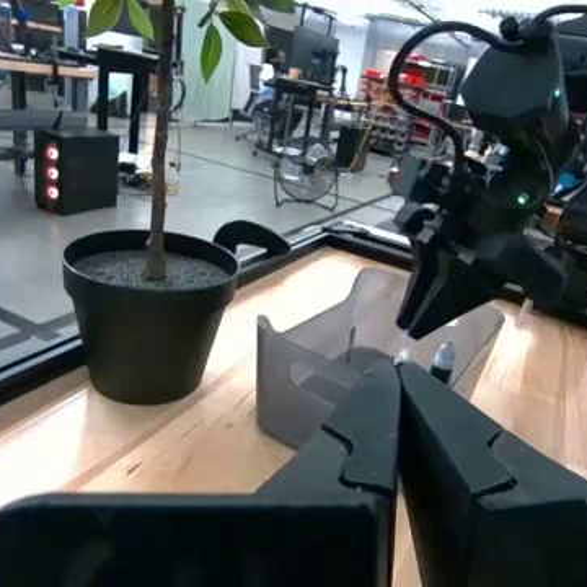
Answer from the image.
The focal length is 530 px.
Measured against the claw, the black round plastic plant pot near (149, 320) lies left.
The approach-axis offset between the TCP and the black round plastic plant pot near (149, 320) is 21.7 centimetres.
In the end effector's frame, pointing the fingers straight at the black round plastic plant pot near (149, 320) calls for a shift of 14.3 centimetres left and 7.3 centimetres down.
